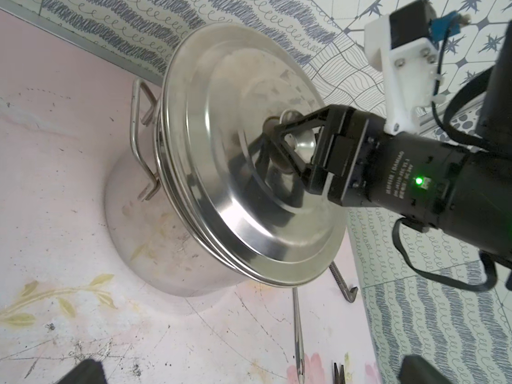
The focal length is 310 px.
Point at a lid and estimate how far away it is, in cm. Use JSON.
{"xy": [271, 228], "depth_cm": 29.5}
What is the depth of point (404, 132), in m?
0.236
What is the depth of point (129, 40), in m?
0.530
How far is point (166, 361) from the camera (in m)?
0.406
